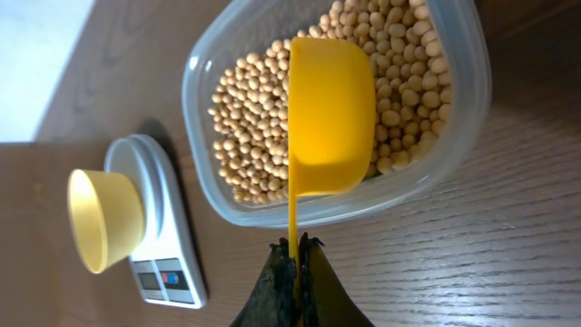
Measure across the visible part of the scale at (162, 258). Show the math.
True span ≈ 21.5 cm
Opposite edges: (130, 135), (175, 305)
Span in pixels = sqrt((175 - 130)^2 + (305 - 135)^2) = 176 px
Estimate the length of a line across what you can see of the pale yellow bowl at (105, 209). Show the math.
True span ≈ 10.1 cm
Opposite edges: (97, 171), (115, 262)
Span in pixels = sqrt((115 - 97)^2 + (262 - 171)^2) = 93 px
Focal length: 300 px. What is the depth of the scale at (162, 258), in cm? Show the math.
Distance = focal length * true span / span in pixels = 300 * 21.5 / 176 = 36.6 cm
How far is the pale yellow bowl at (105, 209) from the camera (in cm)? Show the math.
Distance = focal length * true span / span in pixels = 300 * 10.1 / 93 = 32.6 cm
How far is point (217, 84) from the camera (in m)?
0.19
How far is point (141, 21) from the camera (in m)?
0.38
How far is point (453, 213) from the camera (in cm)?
16.3
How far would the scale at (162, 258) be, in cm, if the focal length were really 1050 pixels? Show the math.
Distance = focal length * true span / span in pixels = 1050 * 21.5 / 176 = 128.3 cm
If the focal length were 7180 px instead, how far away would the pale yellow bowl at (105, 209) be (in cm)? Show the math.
Distance = focal length * true span / span in pixels = 7180 * 10.1 / 93 = 779.8 cm
